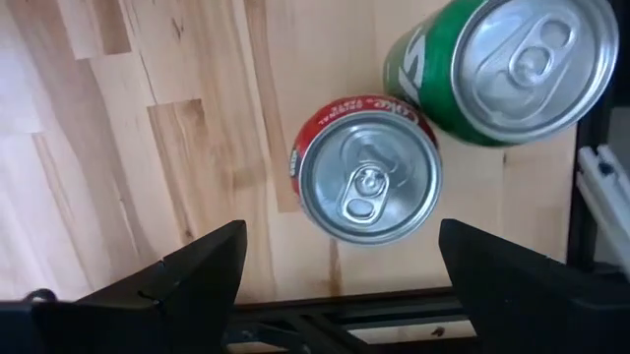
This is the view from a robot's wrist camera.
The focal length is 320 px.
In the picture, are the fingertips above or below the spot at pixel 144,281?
above
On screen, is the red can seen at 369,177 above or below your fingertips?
above
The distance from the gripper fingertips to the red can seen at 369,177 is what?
0.025 m
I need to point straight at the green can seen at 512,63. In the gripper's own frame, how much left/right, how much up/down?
right 0.057 m, then up 0.056 m
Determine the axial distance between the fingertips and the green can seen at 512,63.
0.019 m
